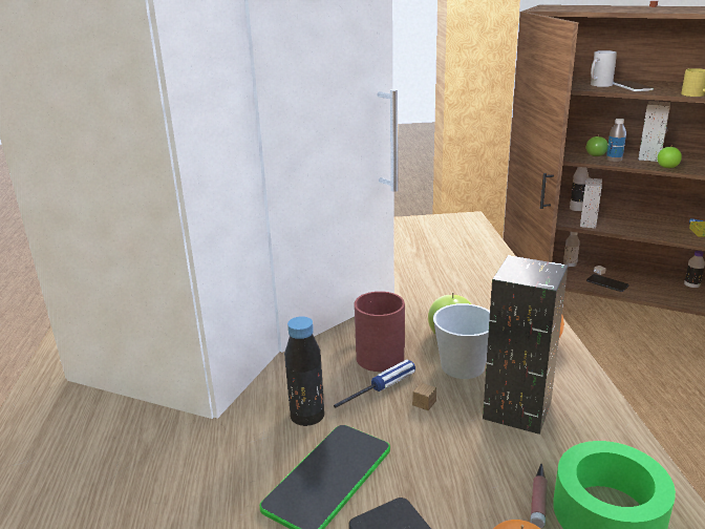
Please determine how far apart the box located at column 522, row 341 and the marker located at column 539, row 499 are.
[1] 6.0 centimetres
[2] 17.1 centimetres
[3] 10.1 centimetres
2

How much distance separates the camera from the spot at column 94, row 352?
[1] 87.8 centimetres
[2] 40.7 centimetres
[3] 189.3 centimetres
1

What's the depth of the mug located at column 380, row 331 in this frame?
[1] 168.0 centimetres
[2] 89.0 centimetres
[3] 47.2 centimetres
2

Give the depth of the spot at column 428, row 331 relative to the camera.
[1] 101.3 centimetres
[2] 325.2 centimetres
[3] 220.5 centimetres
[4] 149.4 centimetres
1

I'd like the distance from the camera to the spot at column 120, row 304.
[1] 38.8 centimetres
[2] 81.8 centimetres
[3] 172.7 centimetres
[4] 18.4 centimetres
2

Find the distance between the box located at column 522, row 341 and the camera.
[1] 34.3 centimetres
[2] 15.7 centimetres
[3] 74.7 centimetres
3

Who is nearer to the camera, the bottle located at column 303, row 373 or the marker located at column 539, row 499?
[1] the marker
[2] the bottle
1

